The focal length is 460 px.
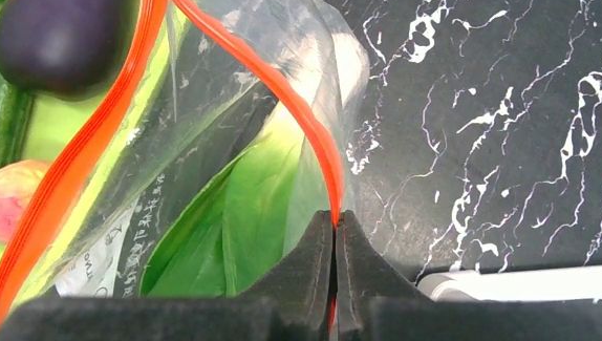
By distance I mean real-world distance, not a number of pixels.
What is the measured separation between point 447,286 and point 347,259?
0.787ft

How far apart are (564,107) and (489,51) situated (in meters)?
0.08

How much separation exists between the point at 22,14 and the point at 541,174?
403mm

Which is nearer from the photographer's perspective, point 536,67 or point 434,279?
point 434,279

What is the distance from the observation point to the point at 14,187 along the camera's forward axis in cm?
30.4

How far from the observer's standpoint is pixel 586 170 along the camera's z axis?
1.221ft

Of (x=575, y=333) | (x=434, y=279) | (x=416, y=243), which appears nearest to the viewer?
(x=575, y=333)

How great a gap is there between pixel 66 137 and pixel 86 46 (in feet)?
0.28

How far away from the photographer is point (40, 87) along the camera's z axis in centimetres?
31.8

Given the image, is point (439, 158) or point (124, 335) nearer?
point (124, 335)

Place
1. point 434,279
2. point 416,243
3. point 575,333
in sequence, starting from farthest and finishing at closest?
1. point 416,243
2. point 434,279
3. point 575,333

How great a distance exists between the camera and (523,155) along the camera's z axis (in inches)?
14.65

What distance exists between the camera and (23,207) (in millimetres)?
298

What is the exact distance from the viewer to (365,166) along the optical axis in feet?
1.21

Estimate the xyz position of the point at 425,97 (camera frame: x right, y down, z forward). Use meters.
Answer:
(0.105, -0.062, 0.374)

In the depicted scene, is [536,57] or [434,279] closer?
[434,279]

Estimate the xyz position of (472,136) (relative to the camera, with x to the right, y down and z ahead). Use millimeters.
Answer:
(145, -28, 372)

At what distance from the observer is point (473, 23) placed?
37.9 centimetres

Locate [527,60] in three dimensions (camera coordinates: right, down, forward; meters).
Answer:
(0.197, -0.096, 0.378)

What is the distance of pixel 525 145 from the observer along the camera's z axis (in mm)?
373

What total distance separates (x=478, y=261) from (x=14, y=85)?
0.37 m

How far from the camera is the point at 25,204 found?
29.9 centimetres

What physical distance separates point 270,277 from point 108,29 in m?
0.28
